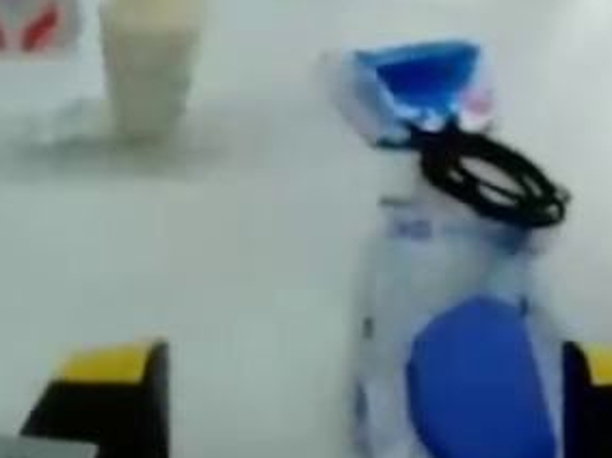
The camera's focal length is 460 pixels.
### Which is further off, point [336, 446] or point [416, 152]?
Point [416, 152].

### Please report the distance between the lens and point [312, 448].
About 17.4 centimeters.

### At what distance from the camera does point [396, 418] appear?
About 18.2 centimeters.

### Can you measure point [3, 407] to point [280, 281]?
About 14.3 centimeters.

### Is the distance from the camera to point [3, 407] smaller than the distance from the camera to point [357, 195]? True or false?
True.

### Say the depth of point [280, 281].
About 22.3 centimeters.

